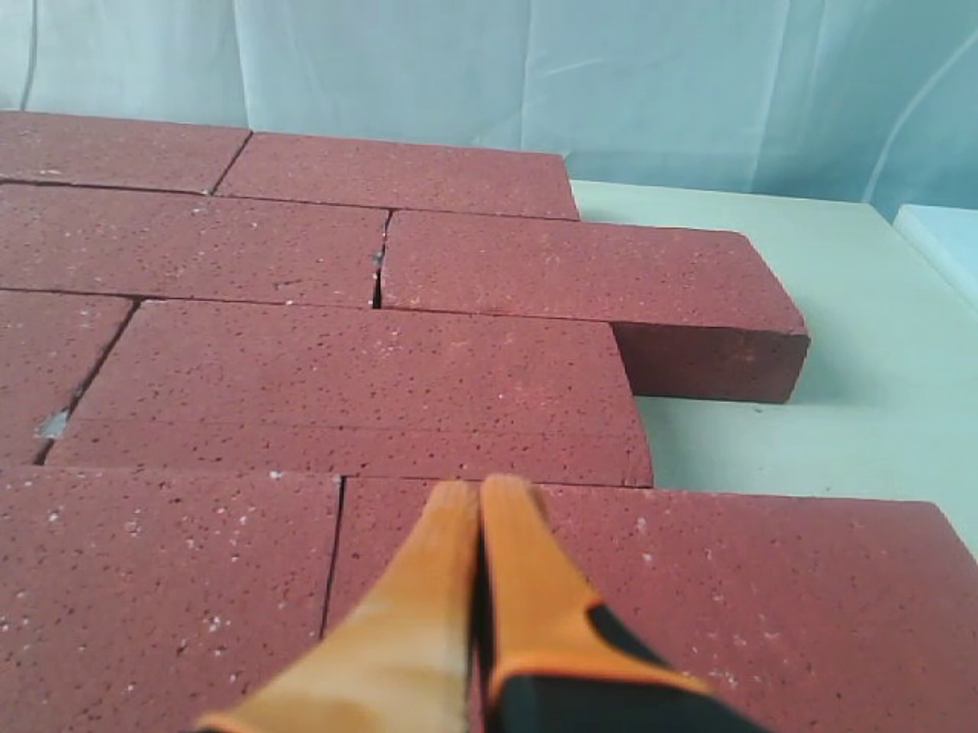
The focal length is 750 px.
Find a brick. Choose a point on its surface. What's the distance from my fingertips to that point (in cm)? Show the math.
Where the fingertips would meet: at (483, 534), depth ≈ 12.0 cm
Brick: at (708, 324), depth ≈ 40.5 cm
Ahead = object depth - fingertip depth = 40.5 - 12.0 = 28.5 cm
Right of the fingertips ≈ 11.9 cm
Down from the fingertips ≈ -3.7 cm
Distance = sqrt(ahead^2 + right^2 + down^2) = sqrt(28.5^2 + 11.9^2 + (-3.7)^2) = 31.1 cm
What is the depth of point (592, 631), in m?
0.076
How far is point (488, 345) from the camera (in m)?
0.372
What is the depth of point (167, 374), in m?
0.333
